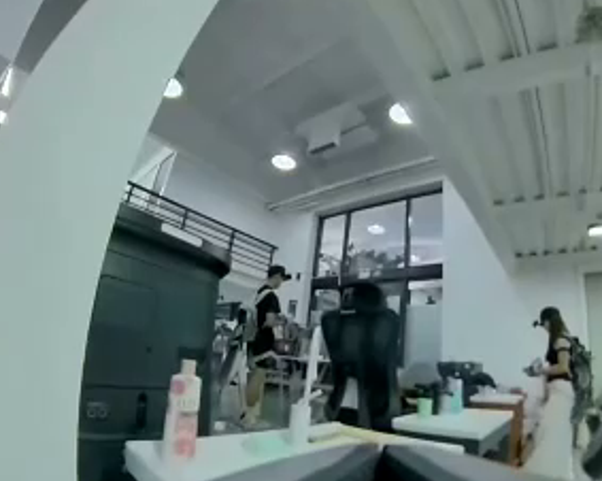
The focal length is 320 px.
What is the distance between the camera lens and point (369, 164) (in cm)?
635.3

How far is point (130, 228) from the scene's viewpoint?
32.08 inches

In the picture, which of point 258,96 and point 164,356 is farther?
point 258,96

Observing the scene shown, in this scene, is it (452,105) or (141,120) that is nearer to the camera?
(141,120)

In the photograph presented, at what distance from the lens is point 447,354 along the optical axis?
4.49 metres

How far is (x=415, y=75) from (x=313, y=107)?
155.53 inches

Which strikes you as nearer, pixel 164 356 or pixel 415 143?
pixel 164 356

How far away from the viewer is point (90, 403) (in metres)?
0.64

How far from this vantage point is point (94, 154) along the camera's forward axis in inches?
19.08

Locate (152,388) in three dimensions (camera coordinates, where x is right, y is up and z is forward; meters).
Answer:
(-0.401, -0.369, 0.772)

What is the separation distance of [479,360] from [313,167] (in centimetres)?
493.1

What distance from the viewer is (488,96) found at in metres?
1.88

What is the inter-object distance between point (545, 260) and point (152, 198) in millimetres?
7192

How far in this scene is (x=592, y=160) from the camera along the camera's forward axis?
2.16 meters

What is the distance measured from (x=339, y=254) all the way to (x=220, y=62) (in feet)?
13.89

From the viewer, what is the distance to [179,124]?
244.47 inches

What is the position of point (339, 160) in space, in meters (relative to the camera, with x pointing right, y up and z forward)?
(0.737, 1.619, 6.438)

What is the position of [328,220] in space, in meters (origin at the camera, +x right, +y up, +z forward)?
(0.626, 0.474, 7.442)

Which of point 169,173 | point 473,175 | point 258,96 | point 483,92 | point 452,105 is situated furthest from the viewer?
point 169,173

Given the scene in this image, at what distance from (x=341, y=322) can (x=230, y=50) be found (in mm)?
4695

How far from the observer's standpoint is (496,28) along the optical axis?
1521mm

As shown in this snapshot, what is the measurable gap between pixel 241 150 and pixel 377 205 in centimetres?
306.6

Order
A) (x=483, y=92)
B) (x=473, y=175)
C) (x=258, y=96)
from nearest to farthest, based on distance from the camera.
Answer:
(x=483, y=92)
(x=473, y=175)
(x=258, y=96)
